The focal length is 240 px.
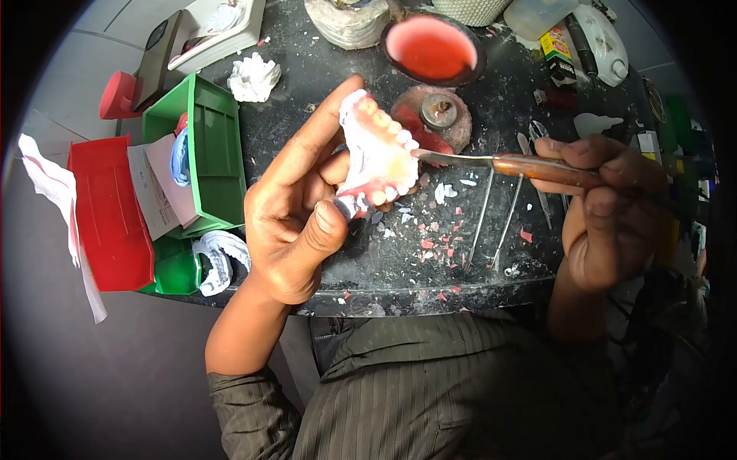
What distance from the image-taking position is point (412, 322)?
30.3 centimetres

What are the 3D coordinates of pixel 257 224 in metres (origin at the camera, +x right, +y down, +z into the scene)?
(-0.064, -0.010, 0.131)

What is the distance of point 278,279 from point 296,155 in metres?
0.071

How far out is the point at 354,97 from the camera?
10.3cm

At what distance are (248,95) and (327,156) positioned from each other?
0.538 feet

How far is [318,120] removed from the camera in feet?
0.359

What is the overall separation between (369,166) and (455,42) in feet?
0.382

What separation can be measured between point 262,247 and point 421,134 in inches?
5.73

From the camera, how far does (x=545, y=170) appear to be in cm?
8.3

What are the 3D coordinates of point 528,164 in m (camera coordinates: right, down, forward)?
(0.078, -0.037, 0.087)

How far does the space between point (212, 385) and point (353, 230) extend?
0.294 meters

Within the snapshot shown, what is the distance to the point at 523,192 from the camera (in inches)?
8.93

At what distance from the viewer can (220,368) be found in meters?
0.243

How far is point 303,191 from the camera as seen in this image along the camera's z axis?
0.151 meters

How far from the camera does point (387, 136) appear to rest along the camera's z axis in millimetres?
122

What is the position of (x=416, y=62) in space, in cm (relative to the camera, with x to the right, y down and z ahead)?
(3.5, -12.3, 12.3)

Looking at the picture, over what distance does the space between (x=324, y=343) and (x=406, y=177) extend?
1.199 ft

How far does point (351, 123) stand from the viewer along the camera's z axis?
0.381 ft
